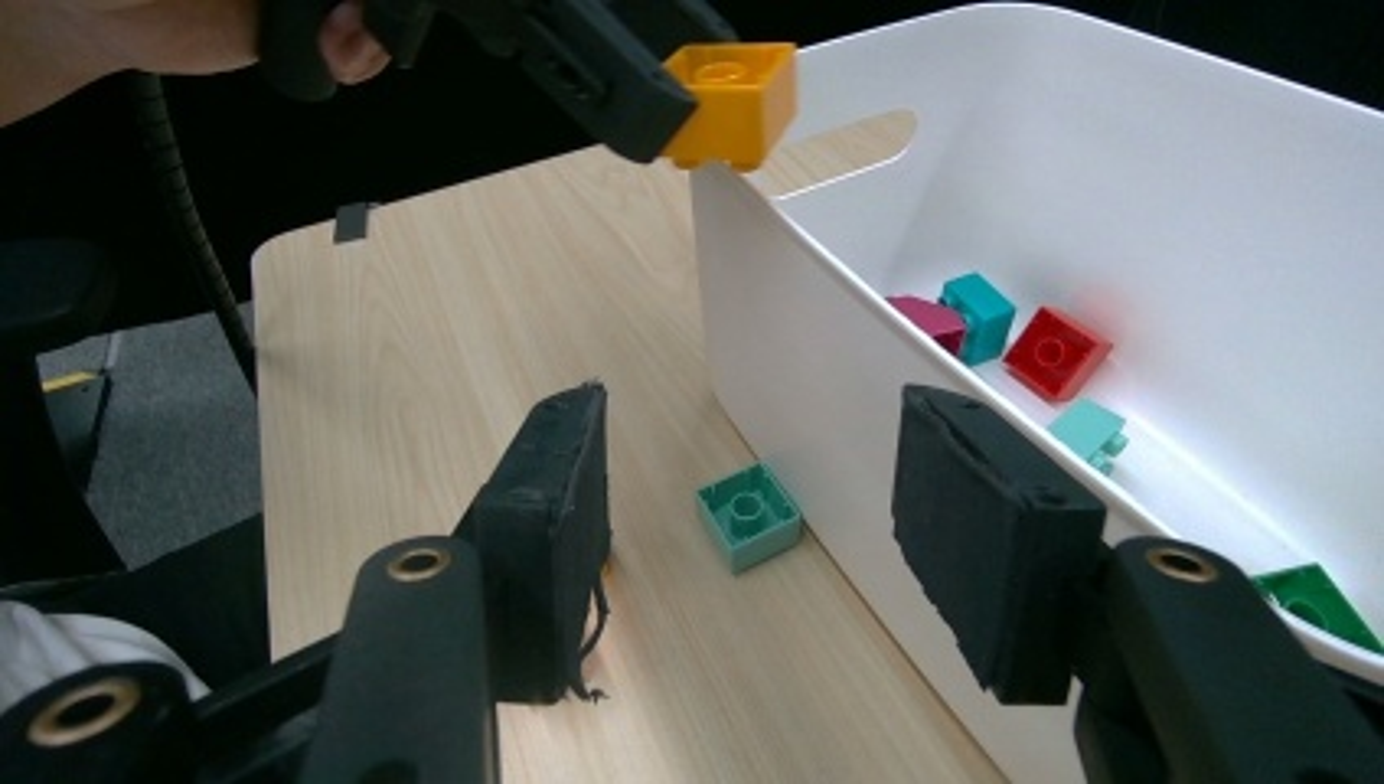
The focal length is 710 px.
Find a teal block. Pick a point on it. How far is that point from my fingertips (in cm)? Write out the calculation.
Where the fingertips would meet: at (746, 432), depth ~ 11.2 cm
Teal block: at (752, 514), depth ~ 29.1 cm
Ahead = object depth - fingertip depth = 29.1 - 11.2 = 17.9 cm
Right of the fingertips ~ 1.7 cm
Down from the fingertips ~ 4.4 cm
Total distance = sqrt(ahead**2 + right**2 + down**2) = sqrt(17.9**2 + 1.7**2 + 4.4**2) = 18.5 cm
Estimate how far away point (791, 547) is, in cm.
28.7
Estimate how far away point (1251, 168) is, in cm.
24.9
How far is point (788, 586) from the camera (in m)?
0.280
